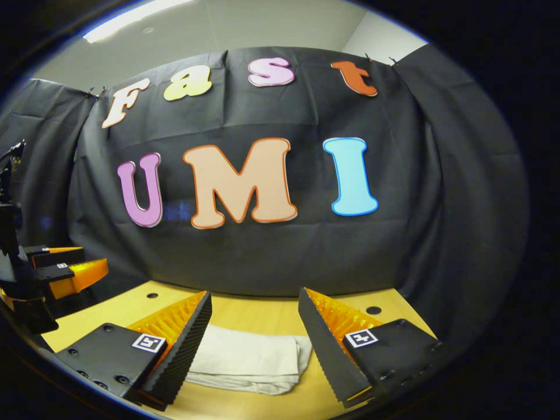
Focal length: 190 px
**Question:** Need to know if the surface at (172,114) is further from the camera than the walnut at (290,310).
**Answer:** no walnut visible

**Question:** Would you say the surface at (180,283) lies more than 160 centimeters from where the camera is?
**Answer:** no

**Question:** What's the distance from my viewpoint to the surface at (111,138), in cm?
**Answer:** approx. 59.2 centimeters

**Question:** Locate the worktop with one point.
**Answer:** (251,315)

